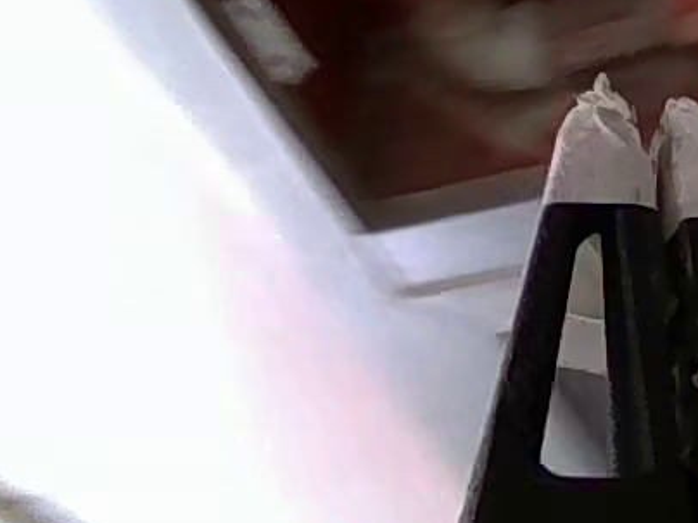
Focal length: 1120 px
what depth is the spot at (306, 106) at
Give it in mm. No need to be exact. 453 millimeters.
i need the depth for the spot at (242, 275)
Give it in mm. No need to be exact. 882 millimeters.
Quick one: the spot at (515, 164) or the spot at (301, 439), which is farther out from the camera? The spot at (301, 439).
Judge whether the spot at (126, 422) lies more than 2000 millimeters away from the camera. No.
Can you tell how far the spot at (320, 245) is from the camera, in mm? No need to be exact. 487 millimeters.
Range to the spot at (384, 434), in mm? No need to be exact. 1026 millimeters.
